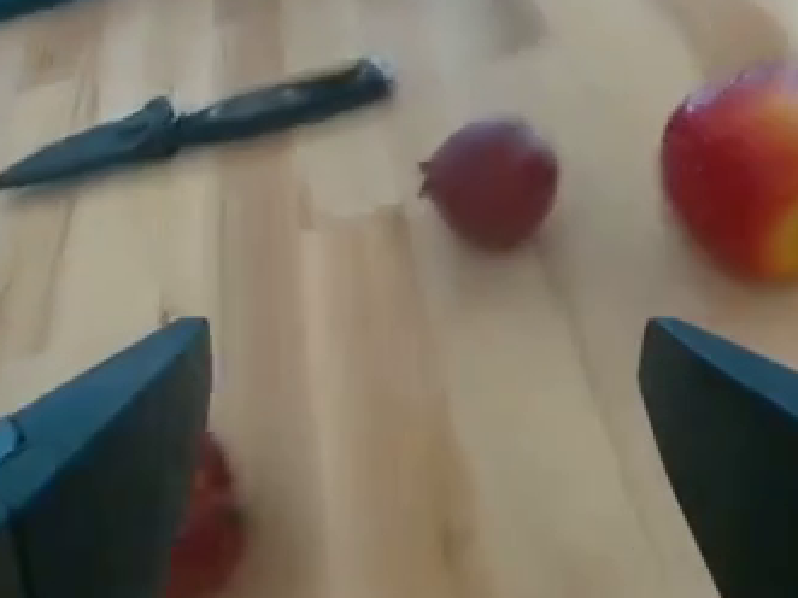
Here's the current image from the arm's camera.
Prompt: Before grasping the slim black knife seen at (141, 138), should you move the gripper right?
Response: No.

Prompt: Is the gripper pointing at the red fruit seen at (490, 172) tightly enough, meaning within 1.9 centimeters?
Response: No.

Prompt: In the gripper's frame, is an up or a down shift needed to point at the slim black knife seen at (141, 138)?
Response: down

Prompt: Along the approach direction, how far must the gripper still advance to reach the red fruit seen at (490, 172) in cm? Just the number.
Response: 15.8

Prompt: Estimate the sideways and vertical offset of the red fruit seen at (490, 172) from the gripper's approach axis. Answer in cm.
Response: 3.0 to the right, 2.1 down

